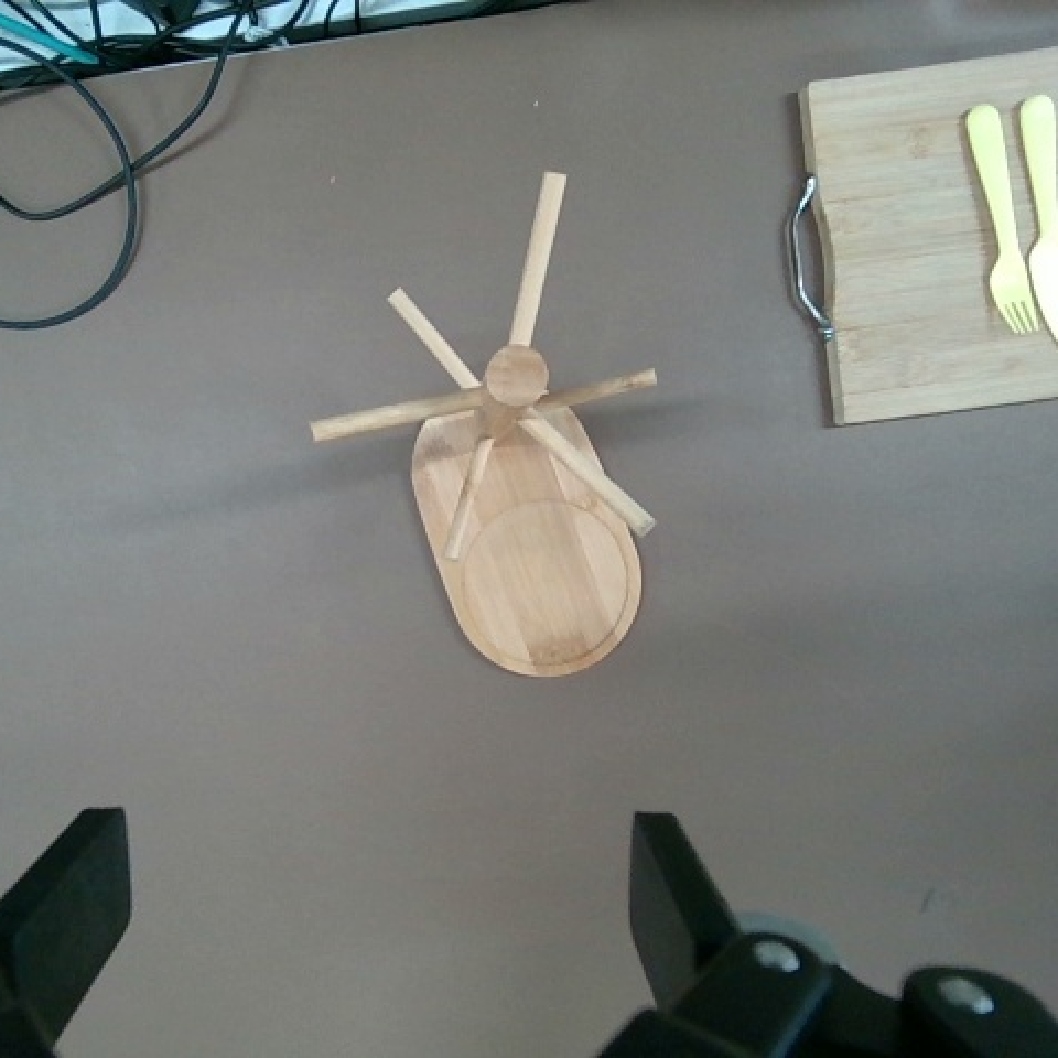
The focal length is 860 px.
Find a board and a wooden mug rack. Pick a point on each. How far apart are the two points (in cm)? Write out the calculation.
Board: pixel (922, 245), depth ≈ 59.0 cm
Wooden mug rack: pixel (523, 497), depth ≈ 61.2 cm
Difference in the image plane ≈ 32.7 cm
Depth difference = 61.2 - 59.0 = 2.2 cm
Total distance = sqrt(difference in the image plane^2 + depth difference^2) = sqrt(32.7^2 + 2.2^2) = 32.8 cm
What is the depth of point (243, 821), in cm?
63.8
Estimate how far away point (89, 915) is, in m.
0.14
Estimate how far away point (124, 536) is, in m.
0.63
